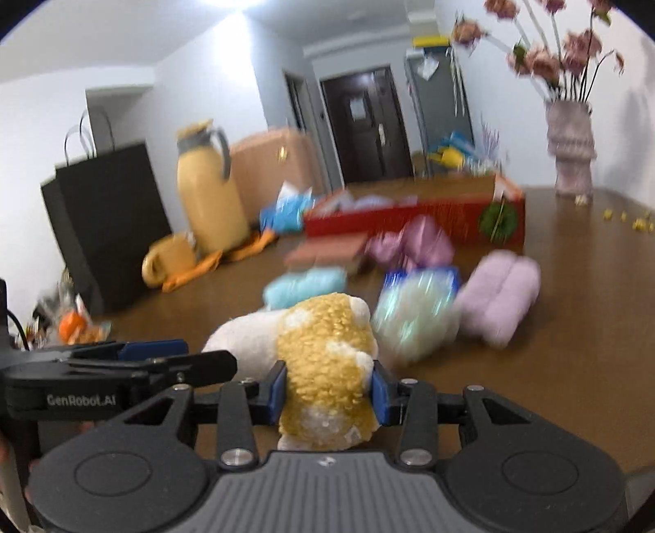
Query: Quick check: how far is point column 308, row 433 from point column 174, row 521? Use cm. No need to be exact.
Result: I'd say 9 centimetres.
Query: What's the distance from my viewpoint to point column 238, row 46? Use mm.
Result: Maybe 2227 millimetres.
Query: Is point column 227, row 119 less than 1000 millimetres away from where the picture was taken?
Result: nope
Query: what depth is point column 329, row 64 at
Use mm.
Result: About 3856 millimetres.
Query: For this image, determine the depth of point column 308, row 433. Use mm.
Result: Roughly 118 millimetres from the viewpoint.
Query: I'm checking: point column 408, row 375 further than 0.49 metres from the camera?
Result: nope
